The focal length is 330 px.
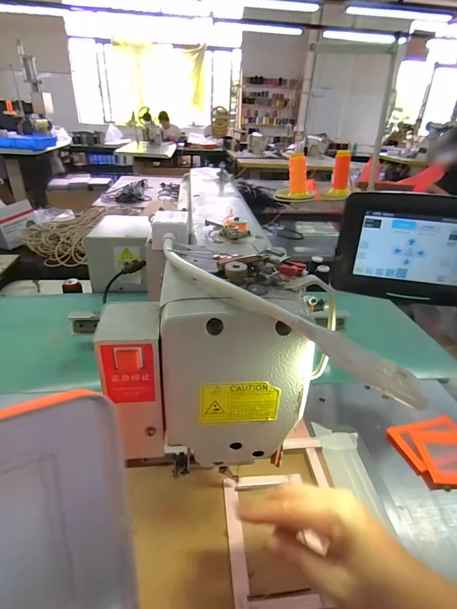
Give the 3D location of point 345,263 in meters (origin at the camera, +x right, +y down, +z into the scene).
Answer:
(0.160, -0.056, 0.458)

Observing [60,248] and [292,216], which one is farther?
[292,216]

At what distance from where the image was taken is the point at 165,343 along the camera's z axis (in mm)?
233

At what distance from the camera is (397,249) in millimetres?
440

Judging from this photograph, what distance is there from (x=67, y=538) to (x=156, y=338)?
0.135 m

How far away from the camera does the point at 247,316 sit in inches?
9.12

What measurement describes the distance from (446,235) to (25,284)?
1.060m

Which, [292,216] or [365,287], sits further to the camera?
[292,216]

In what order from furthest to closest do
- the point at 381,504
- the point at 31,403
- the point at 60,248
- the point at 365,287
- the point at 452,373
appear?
the point at 60,248 > the point at 452,373 > the point at 365,287 > the point at 381,504 > the point at 31,403

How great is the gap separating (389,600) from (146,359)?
0.227m

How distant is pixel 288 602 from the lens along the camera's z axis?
0.297 m

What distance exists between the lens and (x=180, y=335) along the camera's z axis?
231mm

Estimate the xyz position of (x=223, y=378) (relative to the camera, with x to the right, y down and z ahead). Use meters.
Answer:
(-0.004, 0.054, 0.244)

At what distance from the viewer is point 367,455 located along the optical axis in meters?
0.427

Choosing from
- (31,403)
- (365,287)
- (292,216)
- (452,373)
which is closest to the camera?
(31,403)

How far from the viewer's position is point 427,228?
424 mm

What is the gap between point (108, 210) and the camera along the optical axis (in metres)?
1.316

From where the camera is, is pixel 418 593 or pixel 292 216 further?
pixel 292 216

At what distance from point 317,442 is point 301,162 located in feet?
2.482

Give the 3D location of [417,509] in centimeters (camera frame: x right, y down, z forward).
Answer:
(21.1, 22.9, 37.4)

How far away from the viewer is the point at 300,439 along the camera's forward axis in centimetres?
43.3

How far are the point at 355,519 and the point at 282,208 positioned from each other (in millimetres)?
1452

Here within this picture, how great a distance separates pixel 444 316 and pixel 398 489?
3.375ft
